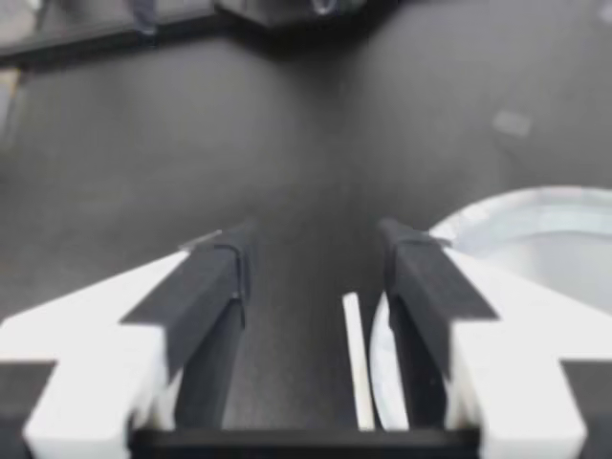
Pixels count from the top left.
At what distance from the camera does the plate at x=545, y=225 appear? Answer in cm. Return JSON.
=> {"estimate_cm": 43.5}
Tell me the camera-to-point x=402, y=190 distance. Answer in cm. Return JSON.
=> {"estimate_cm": 47.5}
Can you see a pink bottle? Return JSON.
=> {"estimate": false}
